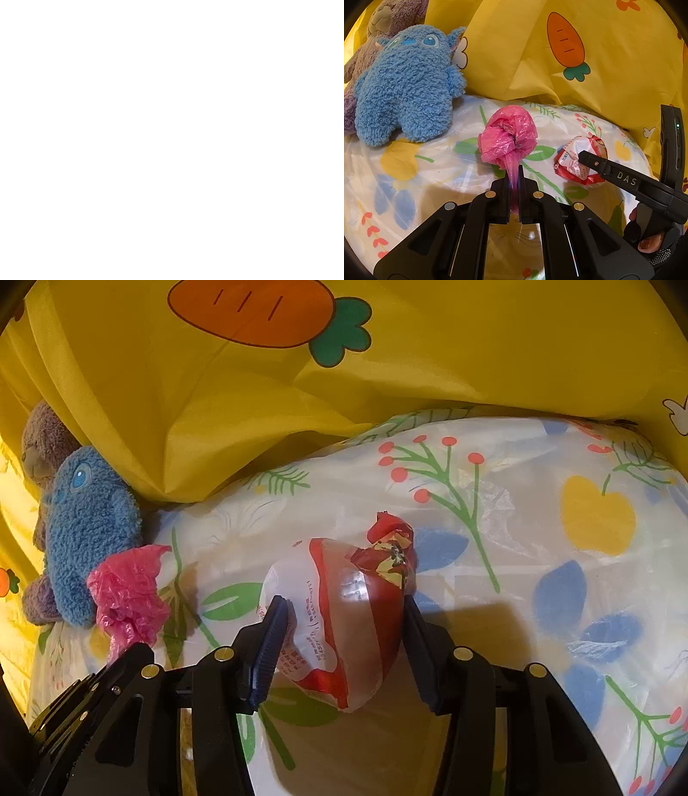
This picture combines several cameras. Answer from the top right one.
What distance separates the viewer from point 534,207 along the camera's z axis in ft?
0.23

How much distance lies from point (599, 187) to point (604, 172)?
0.10 m

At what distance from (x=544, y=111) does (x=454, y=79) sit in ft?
0.56

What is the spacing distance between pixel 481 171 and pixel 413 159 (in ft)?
0.29

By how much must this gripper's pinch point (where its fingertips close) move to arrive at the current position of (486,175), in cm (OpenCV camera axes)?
(-3.1, 0.8, 1.1)

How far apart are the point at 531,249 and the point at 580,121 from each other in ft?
0.83

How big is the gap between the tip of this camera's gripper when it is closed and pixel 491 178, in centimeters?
3.0

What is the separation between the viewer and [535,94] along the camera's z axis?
0.24 m

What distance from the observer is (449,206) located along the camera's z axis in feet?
0.21

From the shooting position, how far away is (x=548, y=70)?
0.25 m

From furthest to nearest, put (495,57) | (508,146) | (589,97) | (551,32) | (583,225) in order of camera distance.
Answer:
(589,97) > (551,32) > (495,57) > (508,146) > (583,225)

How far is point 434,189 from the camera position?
0.364ft

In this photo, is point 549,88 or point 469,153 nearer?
point 469,153

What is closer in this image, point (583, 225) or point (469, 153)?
point (583, 225)

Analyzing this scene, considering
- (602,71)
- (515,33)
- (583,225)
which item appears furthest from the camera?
(602,71)

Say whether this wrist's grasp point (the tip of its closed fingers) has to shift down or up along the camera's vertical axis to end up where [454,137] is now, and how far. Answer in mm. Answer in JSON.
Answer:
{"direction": "up", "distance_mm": 34}

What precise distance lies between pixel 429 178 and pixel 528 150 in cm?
11.1

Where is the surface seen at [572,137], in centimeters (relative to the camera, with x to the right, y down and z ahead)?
(10.7, 0.1, 22.6)

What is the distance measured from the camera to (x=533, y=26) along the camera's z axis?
0.11 m

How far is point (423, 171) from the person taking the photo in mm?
118

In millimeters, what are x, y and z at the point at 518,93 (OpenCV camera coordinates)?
(6, -71, 208)

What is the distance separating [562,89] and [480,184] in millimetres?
266

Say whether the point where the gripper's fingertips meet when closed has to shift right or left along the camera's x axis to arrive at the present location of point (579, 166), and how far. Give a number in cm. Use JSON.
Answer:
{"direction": "right", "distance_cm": 8.6}

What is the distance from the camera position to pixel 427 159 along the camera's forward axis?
12.8 centimetres

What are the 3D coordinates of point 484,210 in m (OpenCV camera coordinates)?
(-0.017, 0.041, 0.063)

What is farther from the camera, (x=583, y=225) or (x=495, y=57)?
(x=495, y=57)

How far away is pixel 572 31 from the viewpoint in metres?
0.18
